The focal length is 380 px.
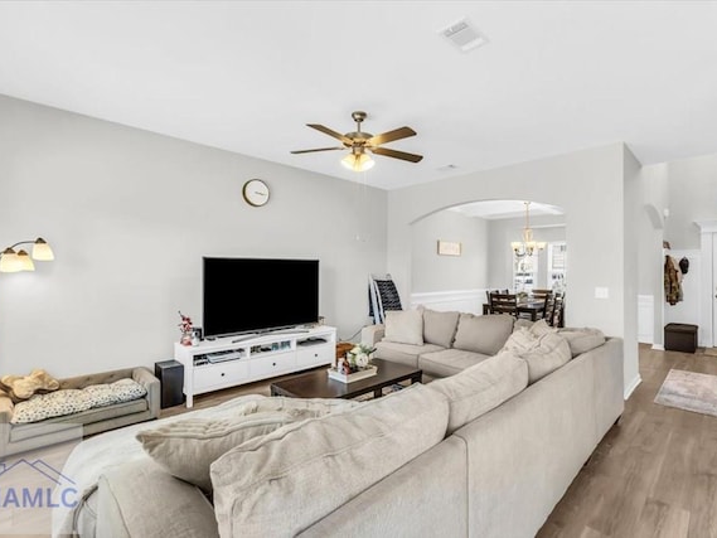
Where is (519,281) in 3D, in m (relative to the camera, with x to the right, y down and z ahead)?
(3.99, 0.31, 9.15)

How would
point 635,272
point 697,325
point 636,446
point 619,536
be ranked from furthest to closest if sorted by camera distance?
point 697,325
point 635,272
point 636,446
point 619,536

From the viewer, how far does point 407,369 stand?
3.52 metres

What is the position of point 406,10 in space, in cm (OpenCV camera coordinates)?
(26, -136, 198)

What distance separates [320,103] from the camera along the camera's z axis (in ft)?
10.2

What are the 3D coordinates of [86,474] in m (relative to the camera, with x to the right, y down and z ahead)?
(-1.05, 0.79, 1.50)

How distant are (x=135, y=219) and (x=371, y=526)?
3.81m

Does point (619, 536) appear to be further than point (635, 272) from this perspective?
No

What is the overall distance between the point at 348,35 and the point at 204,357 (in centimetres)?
328

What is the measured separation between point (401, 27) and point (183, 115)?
224 centimetres

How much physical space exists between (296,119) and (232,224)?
1637 millimetres

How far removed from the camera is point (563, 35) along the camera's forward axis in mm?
2149

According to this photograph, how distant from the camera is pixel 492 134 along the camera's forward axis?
3.69 m

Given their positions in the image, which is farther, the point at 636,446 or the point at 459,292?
the point at 459,292

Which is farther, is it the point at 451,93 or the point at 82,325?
the point at 82,325

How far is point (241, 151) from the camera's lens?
4460 mm

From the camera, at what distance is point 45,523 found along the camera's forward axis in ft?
6.88

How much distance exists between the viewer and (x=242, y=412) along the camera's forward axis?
5.01ft

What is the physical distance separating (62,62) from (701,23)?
3926 millimetres

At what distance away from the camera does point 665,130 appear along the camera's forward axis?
346 cm

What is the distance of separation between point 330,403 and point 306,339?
10.7 feet

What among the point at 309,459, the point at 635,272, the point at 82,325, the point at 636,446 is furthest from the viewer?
the point at 635,272

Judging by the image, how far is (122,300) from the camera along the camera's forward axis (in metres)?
3.75
